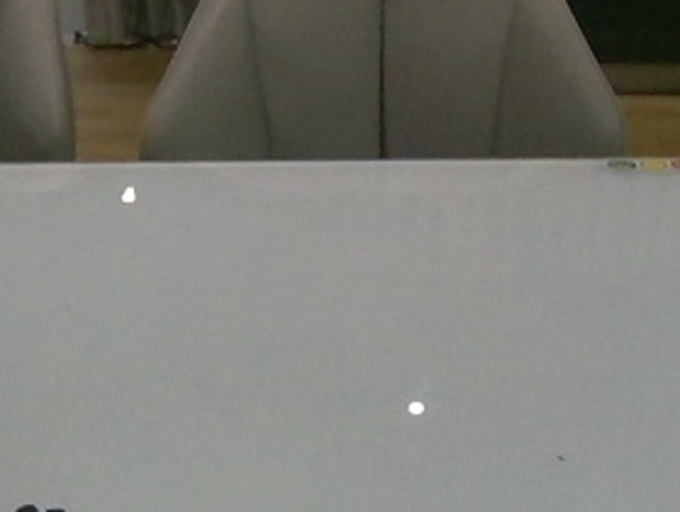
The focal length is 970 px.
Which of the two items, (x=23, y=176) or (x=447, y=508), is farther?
(x=23, y=176)

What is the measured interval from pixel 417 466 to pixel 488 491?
1.60 inches

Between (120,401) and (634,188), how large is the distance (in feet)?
1.60

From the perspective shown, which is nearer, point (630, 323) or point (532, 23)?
point (630, 323)

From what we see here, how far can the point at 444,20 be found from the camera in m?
0.99

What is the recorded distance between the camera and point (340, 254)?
737 millimetres

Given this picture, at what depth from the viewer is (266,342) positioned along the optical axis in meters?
0.63

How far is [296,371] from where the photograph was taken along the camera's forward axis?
0.60 m

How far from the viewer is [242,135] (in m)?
0.99

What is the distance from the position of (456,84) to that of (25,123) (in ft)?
1.43

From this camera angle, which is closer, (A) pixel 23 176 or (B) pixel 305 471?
(B) pixel 305 471

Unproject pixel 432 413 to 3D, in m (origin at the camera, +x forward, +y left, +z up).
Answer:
(0.558, -0.053, -0.091)

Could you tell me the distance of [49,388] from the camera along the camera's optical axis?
585mm

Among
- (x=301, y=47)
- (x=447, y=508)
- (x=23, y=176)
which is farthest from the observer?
(x=301, y=47)

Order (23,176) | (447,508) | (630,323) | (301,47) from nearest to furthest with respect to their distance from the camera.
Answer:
(447,508) → (630,323) → (23,176) → (301,47)

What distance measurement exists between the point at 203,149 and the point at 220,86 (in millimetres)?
68

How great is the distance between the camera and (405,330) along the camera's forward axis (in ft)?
2.11

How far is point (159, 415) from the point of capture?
21.98 inches

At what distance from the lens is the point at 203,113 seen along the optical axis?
958 mm

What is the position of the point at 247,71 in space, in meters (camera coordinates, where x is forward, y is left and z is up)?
(0.996, 0.094, 0.186)

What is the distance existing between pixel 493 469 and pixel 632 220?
0.35 metres

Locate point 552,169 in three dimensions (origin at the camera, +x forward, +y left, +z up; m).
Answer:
(0.876, -0.190, 0.077)

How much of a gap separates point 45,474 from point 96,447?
32 mm
